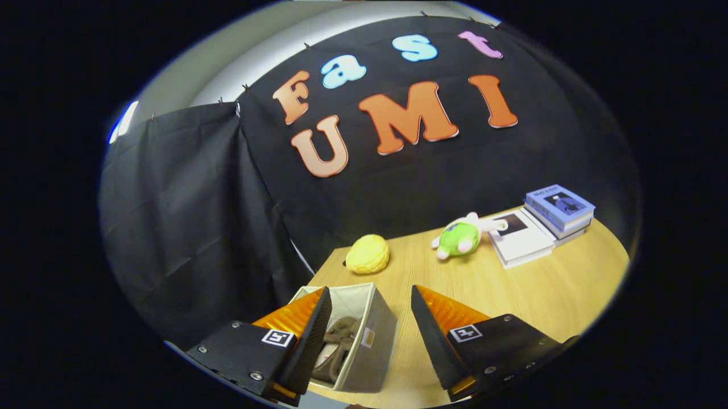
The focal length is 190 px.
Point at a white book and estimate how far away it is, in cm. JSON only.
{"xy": [521, 243], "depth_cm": 37.7}
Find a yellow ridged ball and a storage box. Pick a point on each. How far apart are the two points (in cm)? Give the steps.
Yellow ridged ball: pixel (367, 257), depth ~ 58.0 cm
Storage box: pixel (357, 301), depth ~ 33.3 cm
Difference across the image ~ 4.3 cm
Depth difference = 58.0 - 33.3 = 24.7 cm
Straight-line distance = sqrt(difference across the image**2 + depth difference**2) = sqrt(4.3**2 + 24.7**2) = 25.1 cm
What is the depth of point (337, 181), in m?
0.899
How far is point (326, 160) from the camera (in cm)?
86.9
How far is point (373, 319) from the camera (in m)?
0.262
